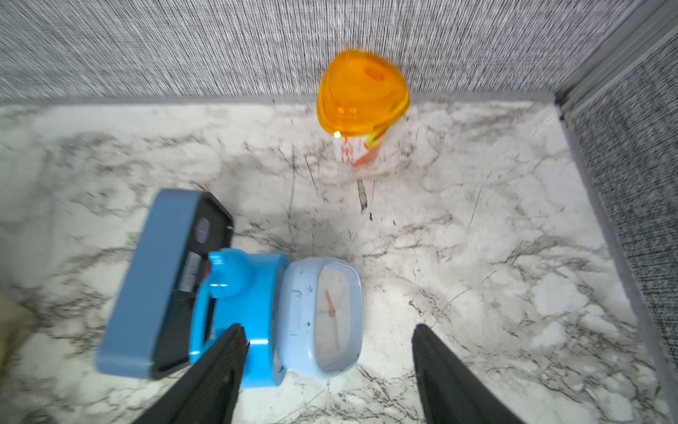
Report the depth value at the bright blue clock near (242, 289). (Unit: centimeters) Somewhere near 18.1 centimeters.
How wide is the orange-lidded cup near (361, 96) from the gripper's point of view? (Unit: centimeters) Maybe 8.4 centimeters.
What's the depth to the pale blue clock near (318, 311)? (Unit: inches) About 7.8 inches.
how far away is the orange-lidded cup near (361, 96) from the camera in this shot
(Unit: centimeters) Somewhere near 24.1 centimeters.
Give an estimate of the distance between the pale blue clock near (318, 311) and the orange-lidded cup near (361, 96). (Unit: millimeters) Around 195 millimeters.
